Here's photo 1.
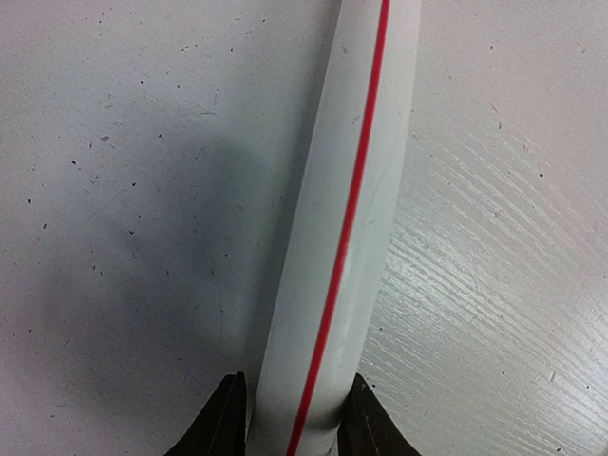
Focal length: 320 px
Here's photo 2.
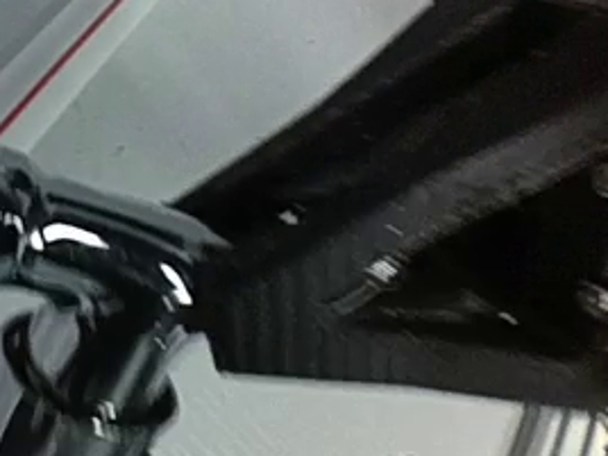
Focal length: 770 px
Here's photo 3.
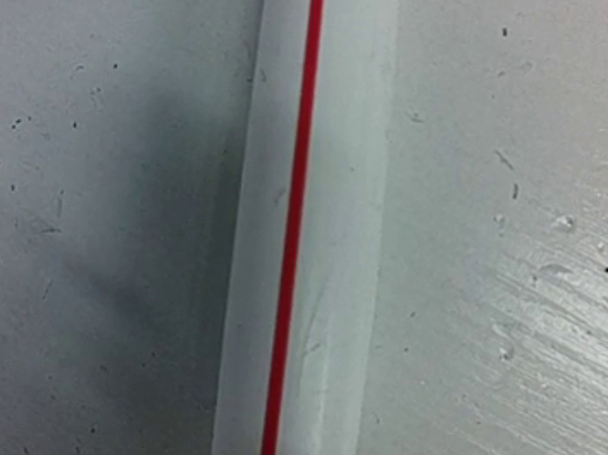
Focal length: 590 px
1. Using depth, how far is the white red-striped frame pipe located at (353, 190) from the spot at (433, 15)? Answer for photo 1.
~7.9 centimeters
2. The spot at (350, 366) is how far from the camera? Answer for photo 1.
~8.6 centimeters
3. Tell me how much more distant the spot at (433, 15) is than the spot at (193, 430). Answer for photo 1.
~3.8 centimeters
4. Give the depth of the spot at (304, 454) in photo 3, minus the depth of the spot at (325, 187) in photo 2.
-3.3 centimeters
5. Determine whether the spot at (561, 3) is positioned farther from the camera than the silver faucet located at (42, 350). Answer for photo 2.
Yes
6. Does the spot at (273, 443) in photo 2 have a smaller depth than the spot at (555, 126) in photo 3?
No
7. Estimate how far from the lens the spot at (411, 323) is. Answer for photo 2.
~12.1 centimeters
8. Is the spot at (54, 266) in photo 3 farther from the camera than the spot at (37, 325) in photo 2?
Yes
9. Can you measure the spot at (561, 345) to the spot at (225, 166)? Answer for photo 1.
~14.3 centimeters
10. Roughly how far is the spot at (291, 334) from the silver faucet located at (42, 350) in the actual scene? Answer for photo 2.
~3.6 centimeters
